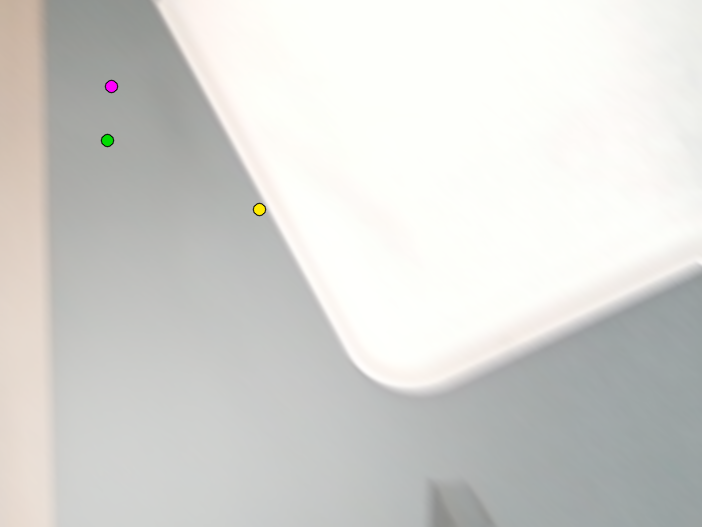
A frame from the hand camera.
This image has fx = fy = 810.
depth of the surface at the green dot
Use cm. 39.3 centimeters
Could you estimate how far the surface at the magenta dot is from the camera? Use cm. 38.8 centimeters
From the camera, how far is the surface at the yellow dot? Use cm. 39.4 centimeters
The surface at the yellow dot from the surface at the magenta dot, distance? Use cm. 9.7 centimeters
